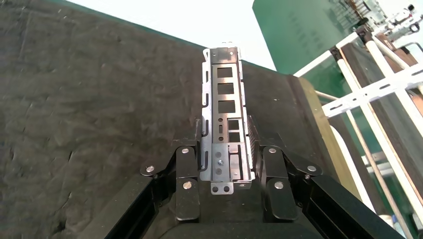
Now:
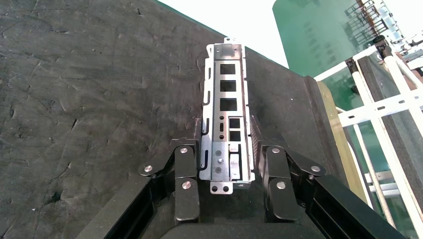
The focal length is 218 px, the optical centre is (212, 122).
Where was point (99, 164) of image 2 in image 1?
[97, 190]
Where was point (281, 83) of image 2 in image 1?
[264, 86]
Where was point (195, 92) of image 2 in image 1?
[181, 107]
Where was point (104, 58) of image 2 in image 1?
[91, 89]
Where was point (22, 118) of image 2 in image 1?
[22, 159]
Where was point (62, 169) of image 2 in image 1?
[63, 200]
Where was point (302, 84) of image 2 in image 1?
[284, 83]
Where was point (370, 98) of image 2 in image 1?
[357, 84]
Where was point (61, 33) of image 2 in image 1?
[48, 72]
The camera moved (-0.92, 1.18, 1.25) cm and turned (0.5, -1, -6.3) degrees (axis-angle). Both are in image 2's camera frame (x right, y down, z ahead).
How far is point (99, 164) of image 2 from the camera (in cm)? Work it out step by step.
Match in image 1: (97, 190)
Lens distortion: small
Without the rotation = (97, 190) rotated by (-0.5, 1, 6.3) degrees = (95, 179)
Parallax in y = 179 − 164 = 15 px
Pixels from centre = 179 − 122 = 57 px
Depth = (focal length × move down − pixels from centre × move ahead) / parallax = (218 × 1.18 − 57 × 1.25) / 15 = (257.24 − 71.25) / 15 = 185.99 / 15 = 12.4 cm
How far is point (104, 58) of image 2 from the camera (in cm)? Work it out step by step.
Match in image 1: (91, 89)
Lens distortion: small
Without the rotation = (91, 89) rotated by (-0.5, 1, 6.3) degrees = (100, 79)
Parallax in y = 79 − 58 = 21 px
Pixels from centre = 79 − 122 = -43 px
Depth = (focal length × move down − pixels from centre × move ahead) / parallax = (218 × 1.18 − (-43) × 1.25) / 21 = (257.24 − (-53.75)) / 21 = 310.99 / 21 = 14.8 cm
